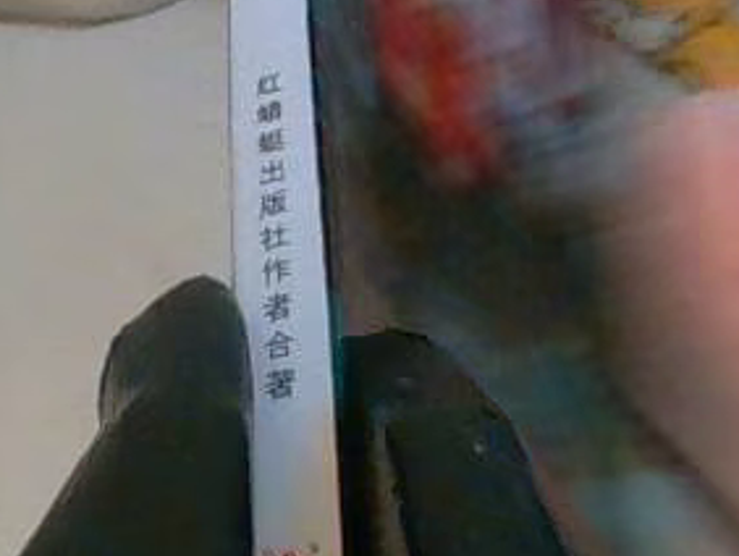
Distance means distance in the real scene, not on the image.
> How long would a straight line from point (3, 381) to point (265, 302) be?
Measured point to point, point (3, 381) and point (265, 302) are 49.6 cm apart.
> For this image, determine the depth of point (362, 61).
Point (362, 61) is at a depth of 13.2 cm.
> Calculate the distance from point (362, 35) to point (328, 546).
The 3D distance between point (362, 35) and point (328, 546) comes to 7.5 cm.
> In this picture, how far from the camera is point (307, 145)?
The camera's distance to point (307, 145) comes out to 9.6 cm.
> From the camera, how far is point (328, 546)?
Point (328, 546) is at a depth of 7.7 cm.
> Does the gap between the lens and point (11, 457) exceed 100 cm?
No
